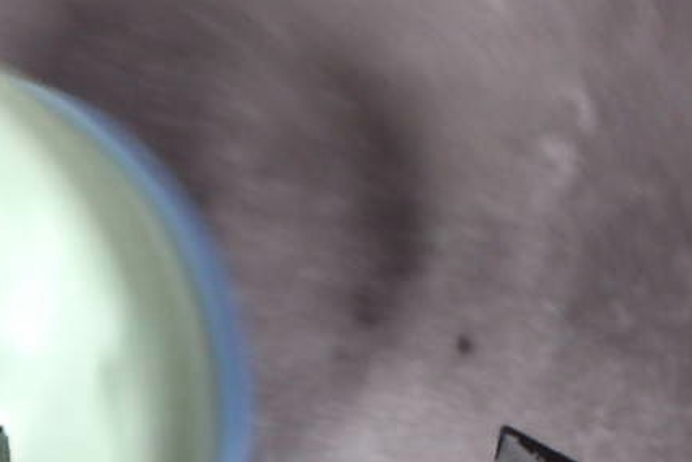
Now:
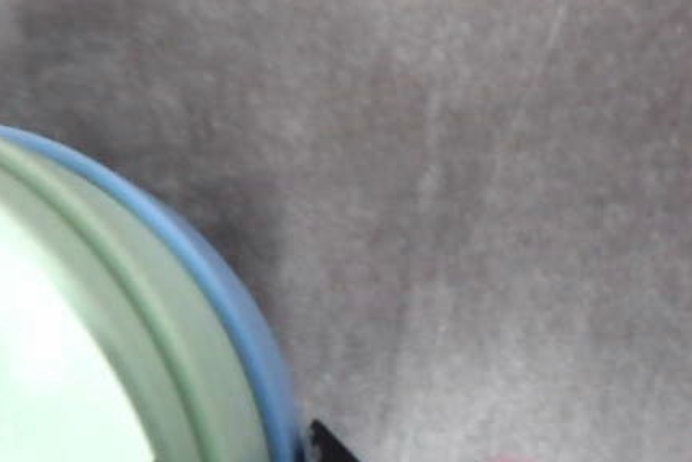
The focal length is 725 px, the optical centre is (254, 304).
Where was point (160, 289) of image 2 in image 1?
moved
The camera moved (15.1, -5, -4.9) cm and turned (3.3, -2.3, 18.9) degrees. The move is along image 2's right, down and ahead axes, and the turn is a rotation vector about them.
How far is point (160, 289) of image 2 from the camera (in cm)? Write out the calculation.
Match in image 1: it moved, so can't triangulate
Depth by eye: about 10.2 cm
